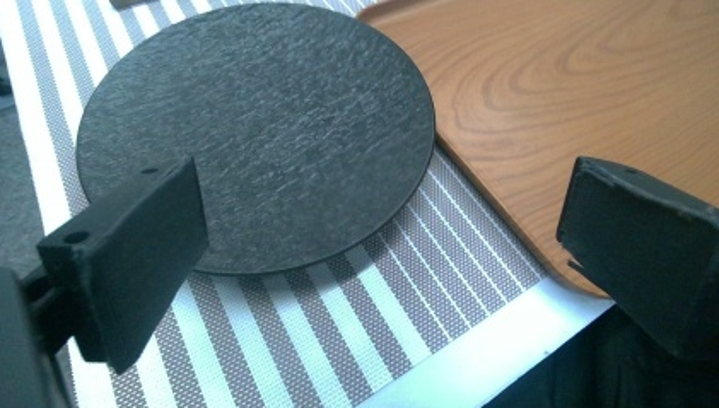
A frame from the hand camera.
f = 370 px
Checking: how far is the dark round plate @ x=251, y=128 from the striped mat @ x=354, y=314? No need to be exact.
128 mm.

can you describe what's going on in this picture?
a dark, textured round plate sits on a striped mat, with a brown wood-grain tray beside it on the right. two black gripper fingers are open in the foreground, one on each side of the view.

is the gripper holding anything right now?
no, it looks empty

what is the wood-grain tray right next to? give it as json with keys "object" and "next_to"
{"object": "wood-grain tray", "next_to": "dark round plate"}

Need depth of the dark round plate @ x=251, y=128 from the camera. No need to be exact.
230 mm.

